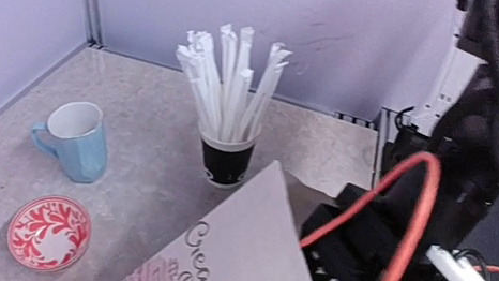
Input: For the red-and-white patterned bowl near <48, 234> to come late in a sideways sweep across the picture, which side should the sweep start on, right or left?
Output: right
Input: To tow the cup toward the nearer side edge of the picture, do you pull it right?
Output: no
